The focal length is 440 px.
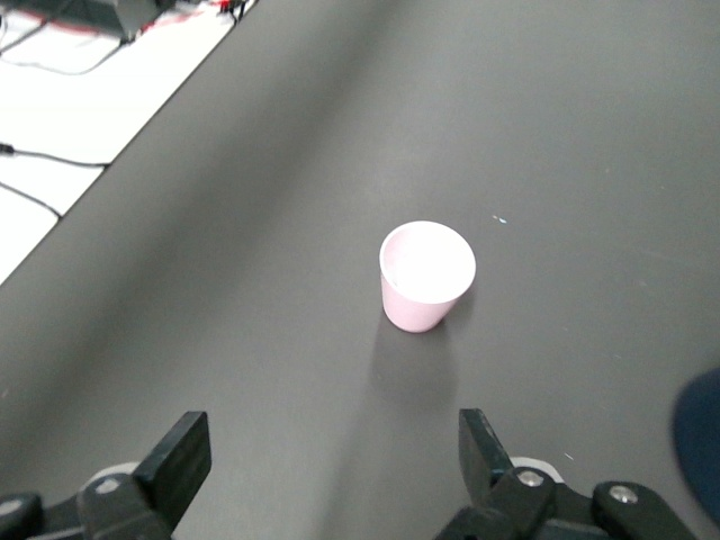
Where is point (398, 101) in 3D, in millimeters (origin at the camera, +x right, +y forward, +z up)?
(45, 563, 224)

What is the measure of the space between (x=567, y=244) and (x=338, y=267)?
9.68 inches

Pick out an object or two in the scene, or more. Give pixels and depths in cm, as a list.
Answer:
- cup [426,277]: 39.4 cm

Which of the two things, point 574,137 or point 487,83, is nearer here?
point 574,137

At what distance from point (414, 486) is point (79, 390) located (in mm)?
286

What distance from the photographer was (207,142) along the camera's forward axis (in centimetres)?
50.9

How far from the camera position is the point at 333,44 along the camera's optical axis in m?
0.618

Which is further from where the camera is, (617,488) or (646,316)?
(646,316)

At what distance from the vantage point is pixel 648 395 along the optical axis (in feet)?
1.259

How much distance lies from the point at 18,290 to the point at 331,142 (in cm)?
35.2

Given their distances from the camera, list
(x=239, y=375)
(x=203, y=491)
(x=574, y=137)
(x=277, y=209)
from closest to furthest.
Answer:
(x=203, y=491)
(x=239, y=375)
(x=277, y=209)
(x=574, y=137)

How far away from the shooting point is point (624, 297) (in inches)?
17.07

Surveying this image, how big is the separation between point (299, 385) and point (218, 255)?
0.156m

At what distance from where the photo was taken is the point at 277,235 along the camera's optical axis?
17.64 inches

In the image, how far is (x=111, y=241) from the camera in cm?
43.4

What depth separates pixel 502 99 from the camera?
0.576 meters

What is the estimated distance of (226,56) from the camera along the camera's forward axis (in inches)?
23.27

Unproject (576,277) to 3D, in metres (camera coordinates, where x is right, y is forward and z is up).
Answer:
(0.217, 0.443, -0.003)
